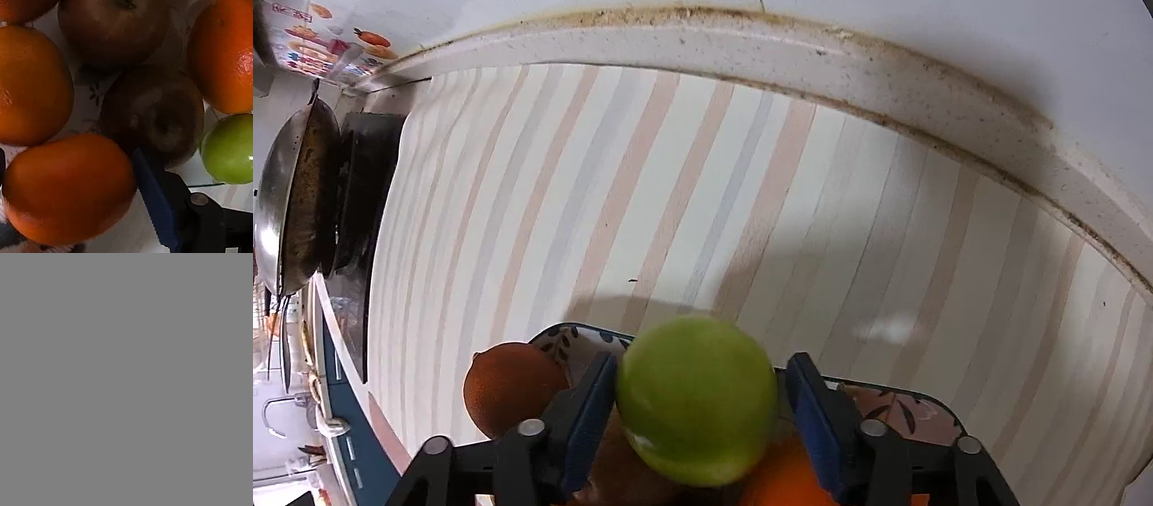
Between the green apple located at (x=238, y=149) and the surface at (x=0, y=175), the object deeper in the scene is the green apple located at (x=238, y=149).
In camera coordinates, the orange located at (x=68, y=188) has a depth of 9.1 centimetres.
Looking through the camera, the surface at (x=52, y=186) is about 9.0 centimetres away.
